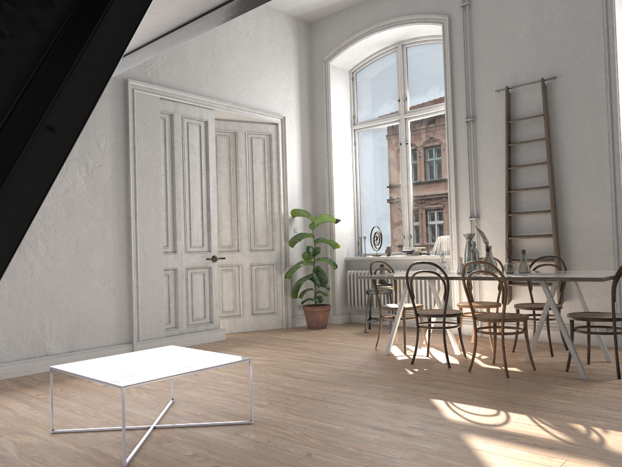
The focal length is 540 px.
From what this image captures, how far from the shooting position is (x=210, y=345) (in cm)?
619

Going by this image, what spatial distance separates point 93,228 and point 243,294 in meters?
2.32

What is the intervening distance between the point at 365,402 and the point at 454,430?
747 mm

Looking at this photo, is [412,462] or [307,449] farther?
[307,449]

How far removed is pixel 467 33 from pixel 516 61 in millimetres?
736

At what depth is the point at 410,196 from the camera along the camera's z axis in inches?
292

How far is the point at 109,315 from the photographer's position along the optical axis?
216 inches

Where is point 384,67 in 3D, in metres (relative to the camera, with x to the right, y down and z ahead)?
(1.06, -2.45, 7.72)

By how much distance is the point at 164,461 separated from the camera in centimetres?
270

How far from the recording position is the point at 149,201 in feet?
19.3

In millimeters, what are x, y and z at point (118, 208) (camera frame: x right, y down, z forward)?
(-2011, -305, 5616)

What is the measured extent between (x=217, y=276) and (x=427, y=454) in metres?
4.29

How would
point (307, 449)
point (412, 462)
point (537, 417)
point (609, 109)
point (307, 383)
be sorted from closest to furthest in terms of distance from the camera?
point (412, 462)
point (307, 449)
point (537, 417)
point (307, 383)
point (609, 109)

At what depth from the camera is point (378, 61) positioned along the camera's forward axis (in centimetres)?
779

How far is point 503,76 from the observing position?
6054 millimetres

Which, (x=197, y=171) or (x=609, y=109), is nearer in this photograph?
(x=609, y=109)

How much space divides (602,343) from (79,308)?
4837 millimetres

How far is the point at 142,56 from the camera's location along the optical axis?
3819 millimetres

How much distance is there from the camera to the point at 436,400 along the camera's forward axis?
3641mm

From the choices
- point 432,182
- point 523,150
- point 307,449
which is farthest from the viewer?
point 432,182

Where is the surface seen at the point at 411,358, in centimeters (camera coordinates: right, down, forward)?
(95, 113, 507)

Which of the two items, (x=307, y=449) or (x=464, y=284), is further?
(x=464, y=284)

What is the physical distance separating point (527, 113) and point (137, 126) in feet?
13.9
